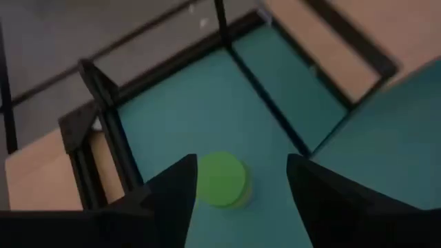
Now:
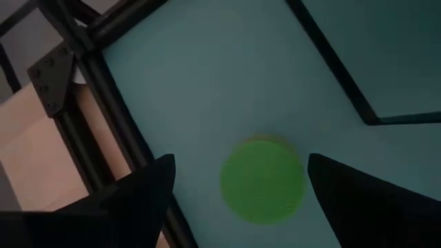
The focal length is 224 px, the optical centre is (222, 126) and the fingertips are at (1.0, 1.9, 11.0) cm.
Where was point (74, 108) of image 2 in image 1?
[88, 148]
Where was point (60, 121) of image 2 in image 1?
[75, 157]
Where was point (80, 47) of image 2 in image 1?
[103, 103]
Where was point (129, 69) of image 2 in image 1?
[135, 121]
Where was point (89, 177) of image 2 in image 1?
[90, 204]
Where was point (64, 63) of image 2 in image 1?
[88, 114]
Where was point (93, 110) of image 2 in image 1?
[102, 150]
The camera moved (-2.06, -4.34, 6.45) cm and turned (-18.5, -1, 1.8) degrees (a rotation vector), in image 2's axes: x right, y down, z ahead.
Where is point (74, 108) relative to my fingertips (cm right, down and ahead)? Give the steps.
In image 1: (88, 148)
Lens distortion: small
With the camera's turn undone = (88, 148) rotated by (18.5, 1, -1.8) degrees = (91, 79)
Shift in y = 79 − 108 = -29 px
Pixels from centre = 79 − 126 = -47 px
Depth = (focal length × move down − pixels from centre × move ahead) / shift = (224 × (-4.34) − (-47) × 6.45) / (-29) = (-972.16 − (-303.15)) / (-29) = -669.01 / (-29) = 23.1 cm
Right of the camera = (x − centre x) × depth / focal length = (74 − 222) × 23.1 / 224 = -15.3 cm
Down from the camera = (y − centre y) × depth / focal length = (108 − 126) × 23.1 / 224 = -1.9 cm
Offset = (right, down, depth) − fingertips = (-15.3, -1.9, 23.1) − (1.0, 1.9, 11.0) = (-16.3, -3.8, 12.1) cm
If I closed now, would that point be between the fingertips? no
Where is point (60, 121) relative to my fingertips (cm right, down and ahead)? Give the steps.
In image 1: (75, 157)
Lens distortion: small
With the camera's turn undone = (75, 157) rotated by (18.5, 1, -1.8) degrees = (80, 89)
Shift in y = 89 − 121 = -32 px
Pixels from centre = 89 − 126 = -37 px
Depth = (focal length × move down − pixels from centre × move ahead) / shift = (224 × (-4.34) − (-37) × 6.45) / (-32) = (-972.16 − (-238.65)) / (-32) = -733.51 / (-32) = 22.9 cm
Right of the camera = (x − centre x) × depth / focal length = (60 − 222) × 22.9 / 224 = -16.6 cm
Down from the camera = (y − centre y) × depth / focal length = (121 − 126) × 22.9 / 224 = -0.5 cm
Offset = (right, down, depth) − fingertips = (-16.6, -0.5, 22.9) − (1.0, 1.9, 11.0) = (-17.6, -2.4, 11.9) cm
If I closed now, would that point be between the fingertips? no
